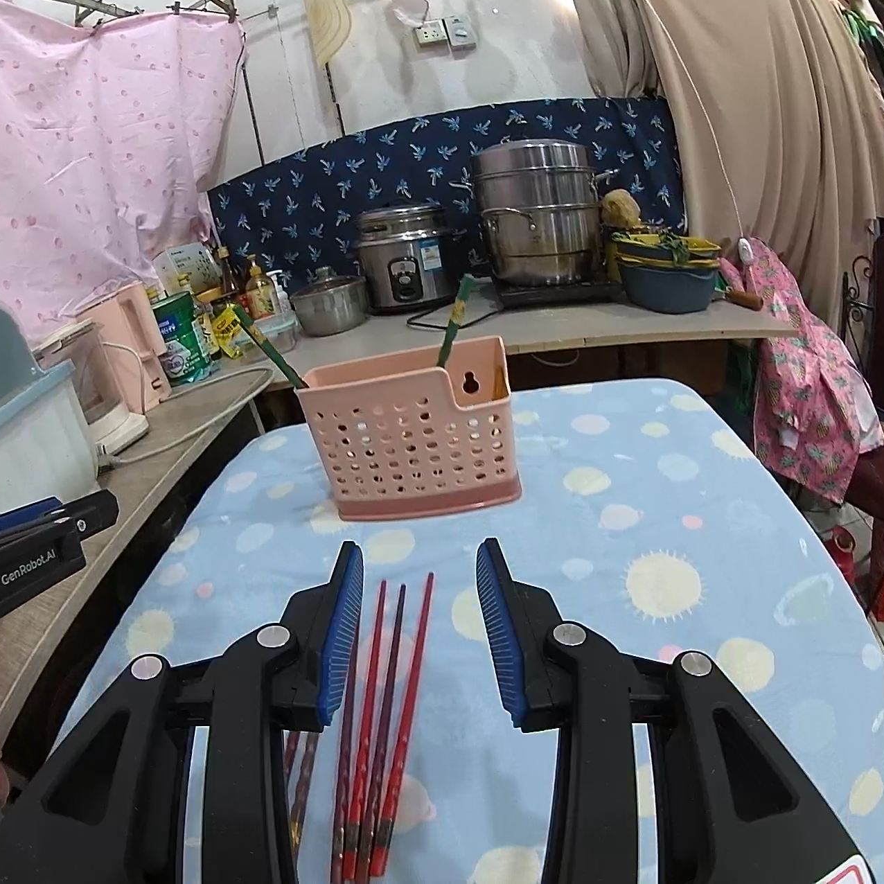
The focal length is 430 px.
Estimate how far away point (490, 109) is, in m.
0.911
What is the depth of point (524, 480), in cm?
43.0
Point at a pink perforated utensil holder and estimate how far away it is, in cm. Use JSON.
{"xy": [417, 448], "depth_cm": 38.1}
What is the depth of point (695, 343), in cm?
74.4
